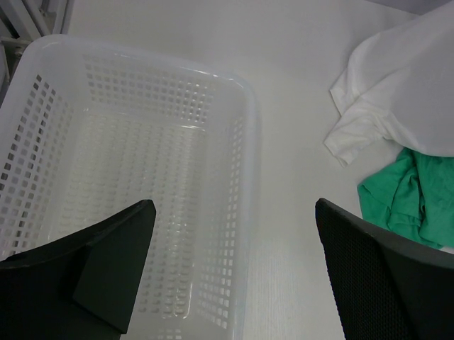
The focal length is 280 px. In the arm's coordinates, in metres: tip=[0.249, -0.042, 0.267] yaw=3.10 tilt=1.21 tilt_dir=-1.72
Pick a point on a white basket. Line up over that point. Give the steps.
White basket: at (142, 58)
Where the gripper would land: (185, 241)
Offset right in the picture ≈ -0.073 m
Offset up in the picture ≈ 0.203 m
Picture right, in the arm's axes = (cos(yaw), sin(yaw)) = (cos(3.10), sin(3.10)) = (-0.999, 0.042)
Picture up, in the arm's axes = (-sin(yaw), cos(yaw)) = (-0.042, -0.999)
Move = offset right * picture right + offset up * picture up = -0.073 * (-0.999, 0.042) + 0.203 * (-0.042, -0.999) = (0.064, -0.206) m
Target = tip + move = (0.249, -0.042) + (0.064, -0.206) = (0.313, -0.248) m
Distance to move = sqrt(0.064^2 + (-0.206)^2) = 0.216 m
Lined up to begin with (within 0.02 m)? 0.216 >= 0.02, so no
